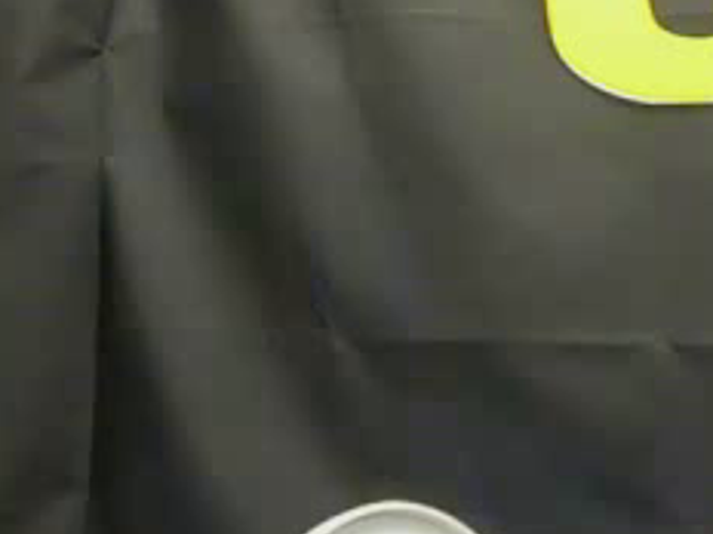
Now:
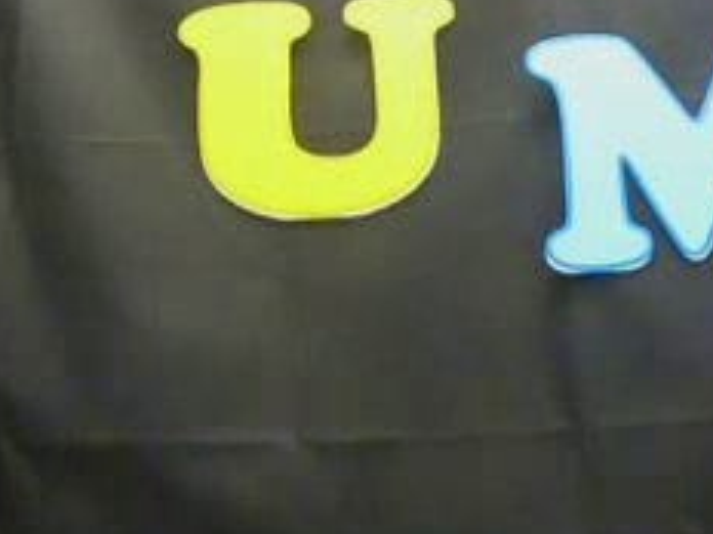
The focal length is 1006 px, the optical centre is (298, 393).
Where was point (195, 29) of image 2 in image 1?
out of view
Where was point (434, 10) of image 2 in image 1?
out of view
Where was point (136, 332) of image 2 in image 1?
[493, 224]
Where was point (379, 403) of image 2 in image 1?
out of view
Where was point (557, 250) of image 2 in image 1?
out of view
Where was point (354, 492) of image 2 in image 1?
out of view
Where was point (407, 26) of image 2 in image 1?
out of view
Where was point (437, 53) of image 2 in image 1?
out of view
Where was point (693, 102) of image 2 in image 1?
out of view
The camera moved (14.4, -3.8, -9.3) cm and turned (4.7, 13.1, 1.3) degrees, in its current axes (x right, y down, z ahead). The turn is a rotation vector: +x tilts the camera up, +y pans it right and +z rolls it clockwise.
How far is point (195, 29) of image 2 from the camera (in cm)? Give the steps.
Match in image 1: out of view, so can't triangulate
Depth by eye ≈ 114.6 cm
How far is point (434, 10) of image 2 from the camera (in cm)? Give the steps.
Match in image 1: out of view, so can't triangulate
Depth by eye ≈ 110.3 cm
